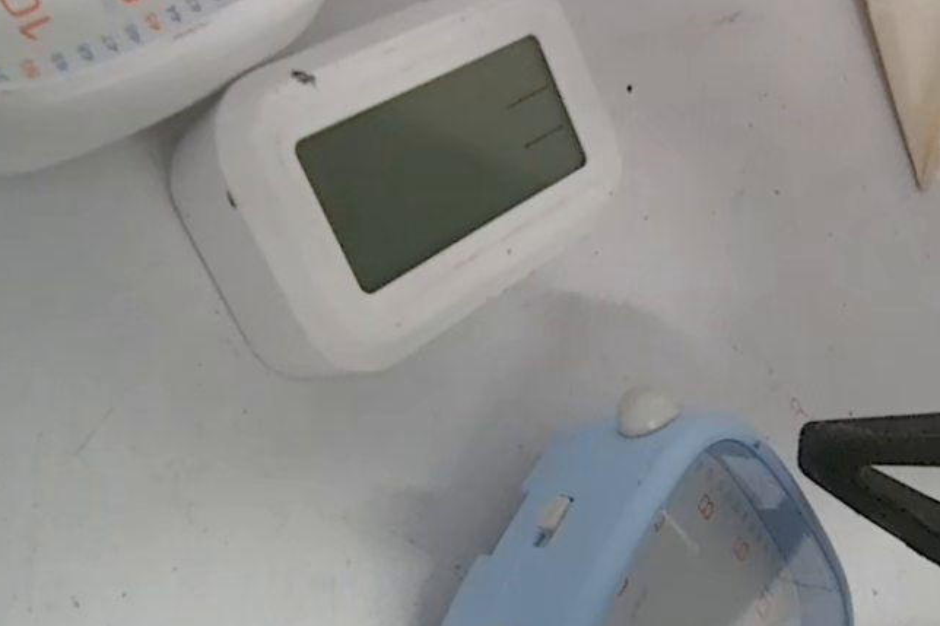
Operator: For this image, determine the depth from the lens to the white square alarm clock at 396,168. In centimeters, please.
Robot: 18.8
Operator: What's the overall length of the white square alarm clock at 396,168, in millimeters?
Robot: 91
